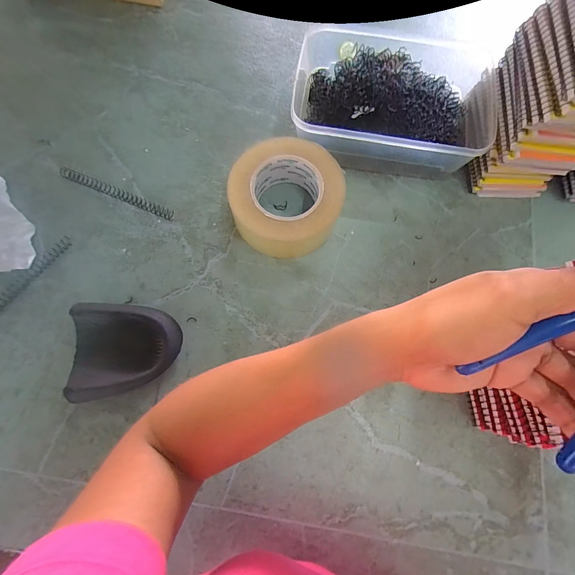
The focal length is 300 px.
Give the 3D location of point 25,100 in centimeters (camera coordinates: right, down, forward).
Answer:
(-39.1, -28.0, 45.5)

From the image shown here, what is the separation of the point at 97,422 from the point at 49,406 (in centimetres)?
5.7

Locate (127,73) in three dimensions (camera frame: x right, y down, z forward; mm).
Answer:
(-239, -319, 454)

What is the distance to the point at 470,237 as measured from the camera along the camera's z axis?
1.262 feet

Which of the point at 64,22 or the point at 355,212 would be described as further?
the point at 64,22

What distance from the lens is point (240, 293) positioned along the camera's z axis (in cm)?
35.9

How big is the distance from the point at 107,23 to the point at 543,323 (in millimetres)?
679

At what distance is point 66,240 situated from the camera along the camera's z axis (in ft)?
1.24

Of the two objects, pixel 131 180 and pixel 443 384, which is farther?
pixel 131 180

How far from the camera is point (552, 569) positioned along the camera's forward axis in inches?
11.72

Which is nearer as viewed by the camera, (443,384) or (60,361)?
(443,384)

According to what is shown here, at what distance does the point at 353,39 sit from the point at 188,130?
247mm

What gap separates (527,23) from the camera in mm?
325

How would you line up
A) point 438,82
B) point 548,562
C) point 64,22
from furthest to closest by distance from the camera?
1. point 64,22
2. point 438,82
3. point 548,562

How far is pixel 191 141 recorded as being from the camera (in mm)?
420

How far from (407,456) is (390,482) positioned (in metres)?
0.03

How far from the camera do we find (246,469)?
1.029 ft

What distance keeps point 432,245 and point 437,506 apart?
0.28 metres

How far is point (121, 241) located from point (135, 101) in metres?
0.22

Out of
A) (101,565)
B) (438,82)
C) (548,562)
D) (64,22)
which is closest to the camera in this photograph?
(101,565)

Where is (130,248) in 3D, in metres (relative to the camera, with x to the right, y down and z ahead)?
(-0.194, -0.048, 0.376)

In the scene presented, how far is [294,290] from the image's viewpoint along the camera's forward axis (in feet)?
1.18

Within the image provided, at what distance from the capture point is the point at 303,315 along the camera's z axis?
35.4cm
